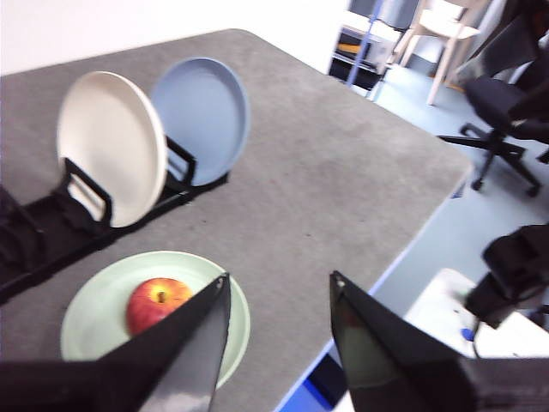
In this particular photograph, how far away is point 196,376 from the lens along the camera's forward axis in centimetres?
9.4

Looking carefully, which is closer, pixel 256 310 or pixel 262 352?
pixel 262 352

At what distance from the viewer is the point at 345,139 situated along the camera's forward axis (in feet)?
2.747

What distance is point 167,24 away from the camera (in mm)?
973

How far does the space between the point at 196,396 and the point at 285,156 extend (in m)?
0.672

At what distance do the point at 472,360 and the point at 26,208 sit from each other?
0.595 meters

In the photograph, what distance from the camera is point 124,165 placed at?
527 mm

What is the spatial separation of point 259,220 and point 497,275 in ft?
1.123

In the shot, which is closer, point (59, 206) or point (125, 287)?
point (125, 287)

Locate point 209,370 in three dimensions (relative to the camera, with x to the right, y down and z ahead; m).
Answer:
(-0.019, 0.043, 0.103)

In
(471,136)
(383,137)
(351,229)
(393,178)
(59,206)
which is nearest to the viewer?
(59,206)

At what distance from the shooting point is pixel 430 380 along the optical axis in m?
0.064

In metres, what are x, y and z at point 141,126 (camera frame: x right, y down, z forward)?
(-0.176, -0.101, 0.495)

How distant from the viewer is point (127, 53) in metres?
0.903

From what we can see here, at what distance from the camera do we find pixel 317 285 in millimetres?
551

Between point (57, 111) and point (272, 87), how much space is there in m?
0.458

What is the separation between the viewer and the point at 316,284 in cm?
55.3
